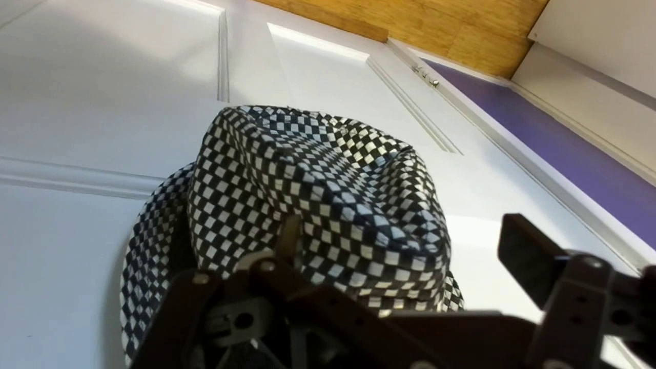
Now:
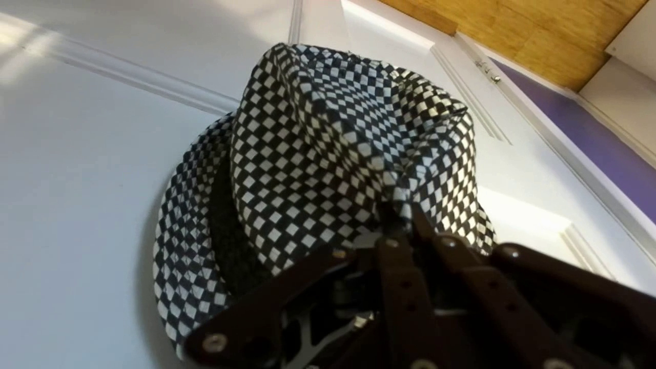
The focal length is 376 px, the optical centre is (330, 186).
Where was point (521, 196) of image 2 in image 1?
[485, 213]
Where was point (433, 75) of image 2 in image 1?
[374, 91]
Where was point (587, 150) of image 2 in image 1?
[531, 140]
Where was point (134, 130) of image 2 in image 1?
[39, 251]
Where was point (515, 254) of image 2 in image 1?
on the gripper
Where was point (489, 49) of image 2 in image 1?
[421, 50]
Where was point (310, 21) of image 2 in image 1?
[239, 54]
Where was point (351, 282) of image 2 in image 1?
on the gripper
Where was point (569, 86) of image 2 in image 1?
[501, 75]
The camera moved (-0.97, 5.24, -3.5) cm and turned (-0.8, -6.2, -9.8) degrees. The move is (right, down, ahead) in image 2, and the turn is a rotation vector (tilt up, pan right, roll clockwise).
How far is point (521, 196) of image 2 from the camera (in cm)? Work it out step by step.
Same point in image 1: (485, 213)
Lens distortion: small
With the camera's turn undone = (485, 213) rotated by (0.8, 6.2, 9.8) degrees = (528, 240)
Parallax in y = 240 − 196 = 44 px
Pixels from centre = 240 − 186 = 54 px
Depth = (focal length × move down − pixels from centre × move ahead) / parallax = (376 × 5.24 − 54 × (-3.5)) / 44 = (1970.24 − (-189)) / 44 = 2159.24 / 44 = 49.1 cm
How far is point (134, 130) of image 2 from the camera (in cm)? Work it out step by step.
Same point in image 1: (39, 251)
Lens distortion: small
With the camera's turn undone = (39, 251) rotated by (0.8, 6.2, 9.8) degrees = (94, 198)
Parallax in y = 198 − 130 = 68 px
Pixels from centre = 198 − 186 = 12 px
Depth = (focal length × move down − pixels from centre × move ahead) / parallax = (376 × 5.24 − 12 × (-3.5)) / 68 = (1970.24 − (-42)) / 68 = 2012.24 / 68 = 29.6 cm
